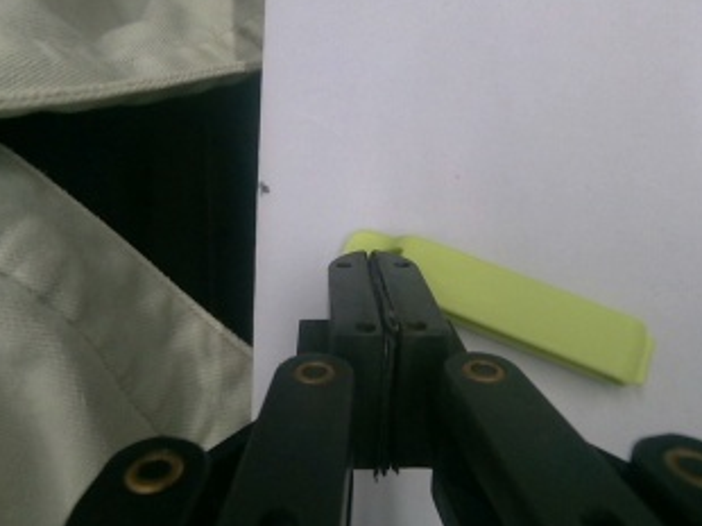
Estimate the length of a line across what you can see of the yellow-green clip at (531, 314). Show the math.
Real span: about 6.8 cm
Edge pixels: (346, 244), (649, 359)
Span in pixels = sqrt((649 - 346)^2 + (359 - 244)^2) = 324 px
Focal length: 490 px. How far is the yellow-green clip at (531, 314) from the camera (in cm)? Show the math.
Distance = focal length * real span / span in pixels = 490 * 6.8 / 324 = 10.3 cm
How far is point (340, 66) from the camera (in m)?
0.13
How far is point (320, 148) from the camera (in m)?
0.13
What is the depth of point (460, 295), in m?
0.10
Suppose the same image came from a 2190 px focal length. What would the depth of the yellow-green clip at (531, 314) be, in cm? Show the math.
Distance = focal length * real span / span in pixels = 2190 * 6.8 / 324 = 46.0 cm
